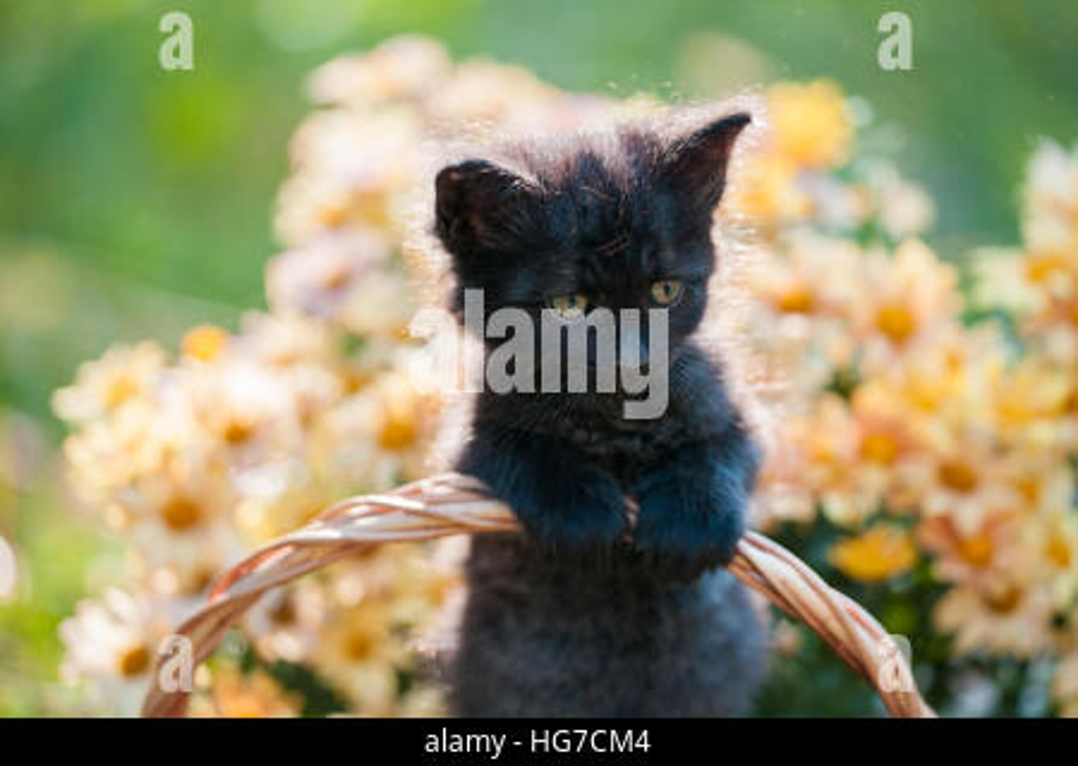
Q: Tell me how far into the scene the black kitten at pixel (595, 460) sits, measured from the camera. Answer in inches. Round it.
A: 22 inches.
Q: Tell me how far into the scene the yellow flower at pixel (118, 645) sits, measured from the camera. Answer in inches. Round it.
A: 24 inches.
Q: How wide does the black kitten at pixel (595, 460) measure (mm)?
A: 86 millimetres.
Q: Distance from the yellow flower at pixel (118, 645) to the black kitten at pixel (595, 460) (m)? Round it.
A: 0.17 metres.
